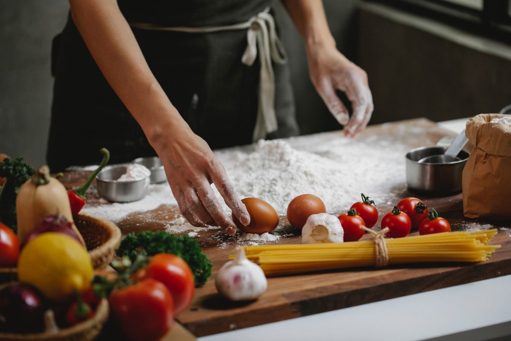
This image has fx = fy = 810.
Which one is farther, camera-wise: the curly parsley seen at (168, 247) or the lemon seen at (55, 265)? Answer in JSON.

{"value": "curly parsley"}

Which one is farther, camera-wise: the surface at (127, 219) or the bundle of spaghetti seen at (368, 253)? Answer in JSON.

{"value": "surface at (127, 219)"}

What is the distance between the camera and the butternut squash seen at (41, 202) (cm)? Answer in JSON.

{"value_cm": 80.5}

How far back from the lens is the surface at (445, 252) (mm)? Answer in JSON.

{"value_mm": 908}

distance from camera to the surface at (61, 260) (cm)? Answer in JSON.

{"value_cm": 73.0}

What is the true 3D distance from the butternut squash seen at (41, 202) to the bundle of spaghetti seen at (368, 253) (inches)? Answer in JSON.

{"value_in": 14.2}

